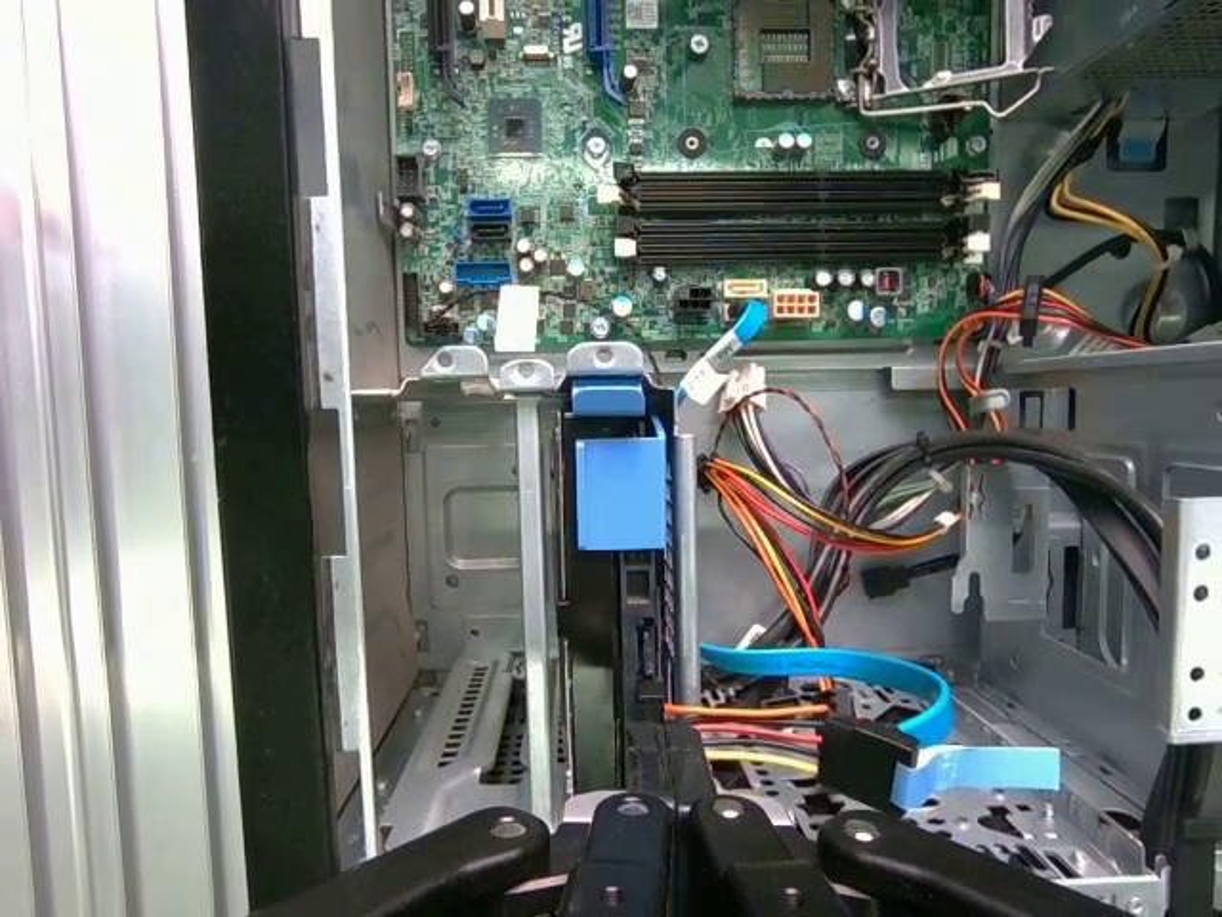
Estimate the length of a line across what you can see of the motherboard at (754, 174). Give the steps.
Physical span ≈ 23.6 cm
Edge pixels: (396, 174), (986, 174)
Span in pixels = 986 − 396 = 590 px
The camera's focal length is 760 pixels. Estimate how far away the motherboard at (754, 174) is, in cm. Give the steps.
Depth = focal length × physical span ÷ span in pixels = 760 × 23.6 ÷ 590 = 30.4 cm
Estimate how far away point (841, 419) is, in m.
0.331
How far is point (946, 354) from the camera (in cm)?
32.1
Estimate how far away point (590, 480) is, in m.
0.175
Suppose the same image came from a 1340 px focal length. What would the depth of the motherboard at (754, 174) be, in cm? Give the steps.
Depth = focal length × physical span ÷ span in pixels = 1340 × 23.6 ÷ 590 = 53.6 cm
